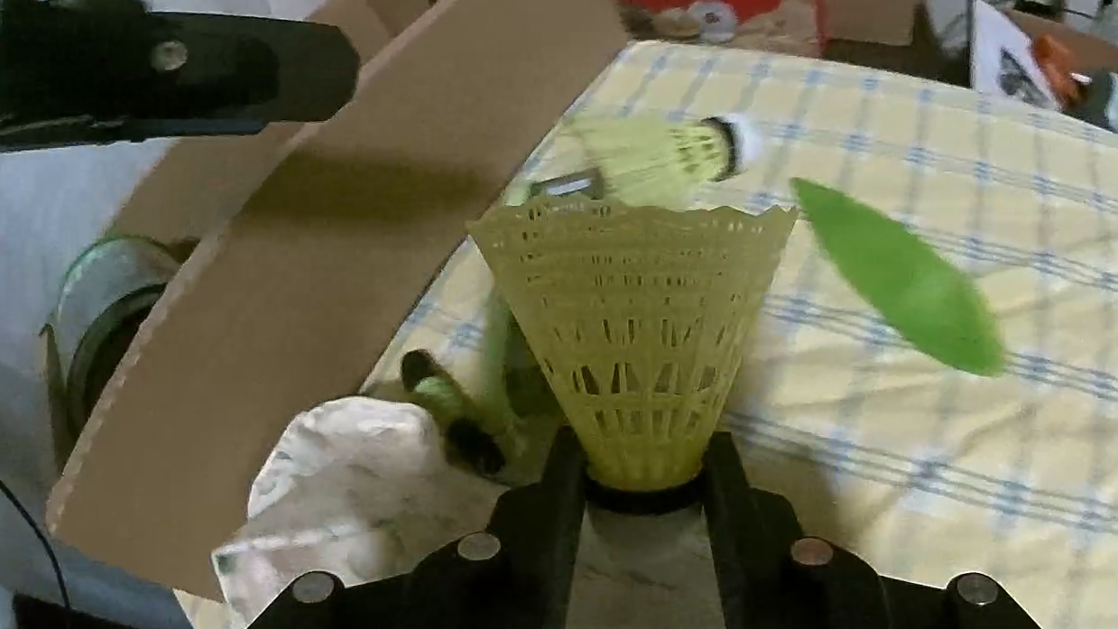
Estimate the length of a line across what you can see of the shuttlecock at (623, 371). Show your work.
Real size ≈ 5.5 cm
Edges: (616, 488), (633, 207)
Size in pixels = √((633 - 616)² + (488 - 207)²) = 282 px
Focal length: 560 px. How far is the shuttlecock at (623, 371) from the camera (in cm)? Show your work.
Distance = focal length · real size / size in pixels = 560 · 5.5 / 282 = 10.9 cm
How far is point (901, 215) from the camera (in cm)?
19.9
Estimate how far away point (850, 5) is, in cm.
54.4
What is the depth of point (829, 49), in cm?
57.9
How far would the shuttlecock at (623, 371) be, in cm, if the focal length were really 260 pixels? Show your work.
Distance = focal length · real size / size in pixels = 260 · 5.5 / 282 = 5.1 cm
